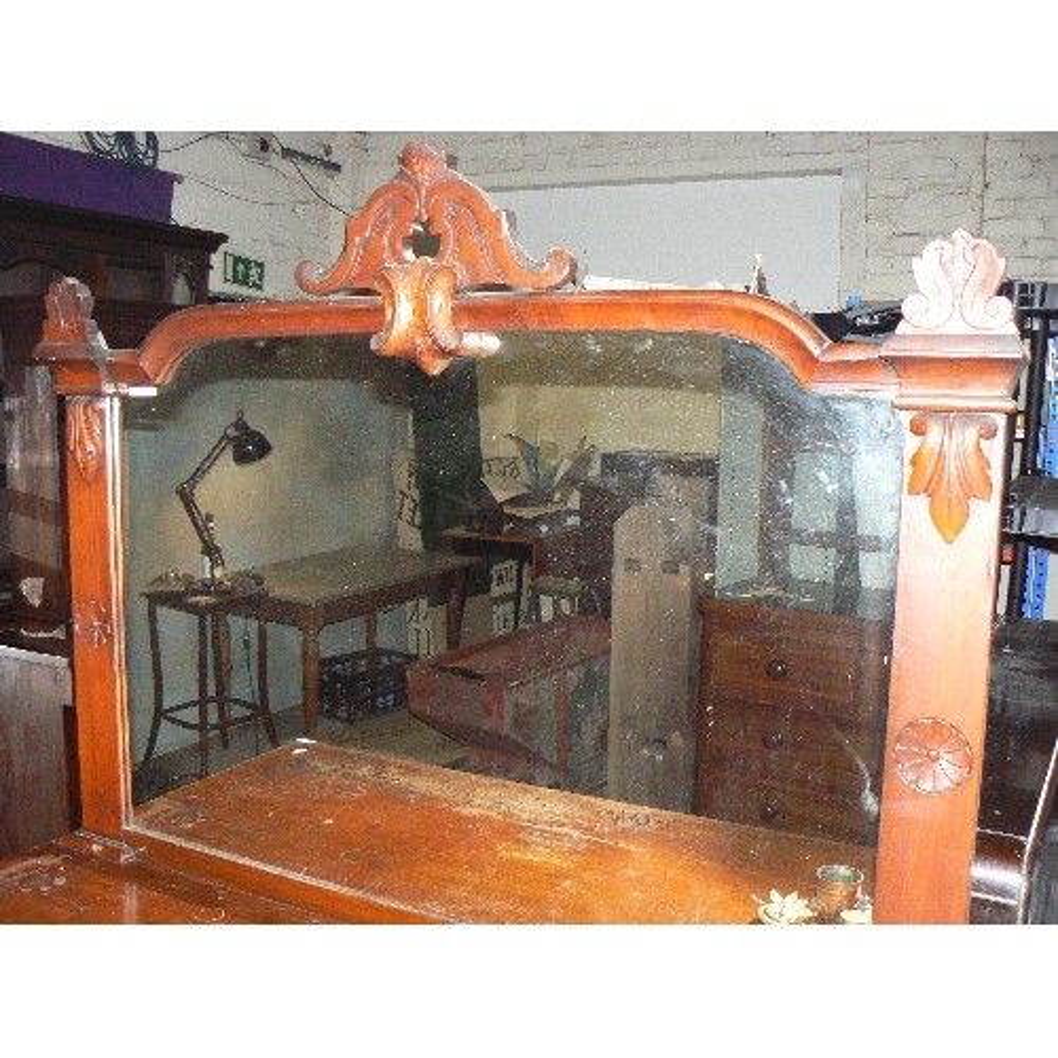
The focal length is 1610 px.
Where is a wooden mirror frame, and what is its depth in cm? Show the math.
Pixel: (519, 295)
Opposite edges: (70, 413), (993, 540)
Apparent span = √((993 − 70)² + (540 − 413)²) = 932 px
Physical span ≈ 110.3 cm
Distance from the camera = focal length × physical span / apparent span = 1610 × 110.3 / 932 = 190.5 cm
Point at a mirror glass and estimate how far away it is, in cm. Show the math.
Pixel: (517, 568)
Opposite edges: (130, 536), (891, 606)
Apparent span = √((891 − 130)² + (606 − 536)²) = 764 px
Physical span ≈ 127.3 cm
Distance from the camera = focal length × physical span / apparent span = 1610 × 127.3 / 764 = 268.3 cm
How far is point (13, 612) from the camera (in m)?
4.016
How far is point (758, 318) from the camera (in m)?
1.918
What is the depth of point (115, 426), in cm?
230.1
